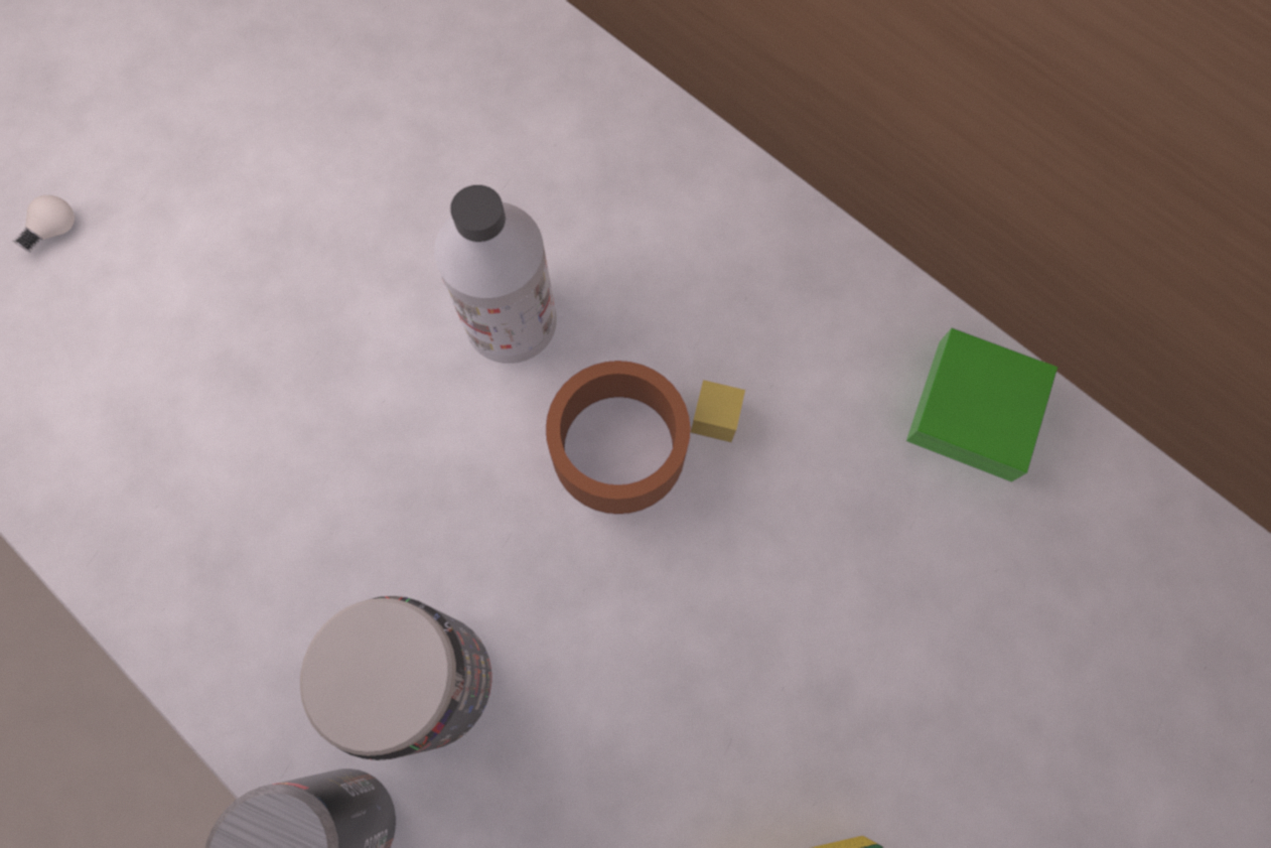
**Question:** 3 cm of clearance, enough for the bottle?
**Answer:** No.

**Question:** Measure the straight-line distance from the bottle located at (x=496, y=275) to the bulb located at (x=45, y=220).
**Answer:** Around 37.2 cm.

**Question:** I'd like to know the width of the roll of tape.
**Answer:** About 9.3 cm.

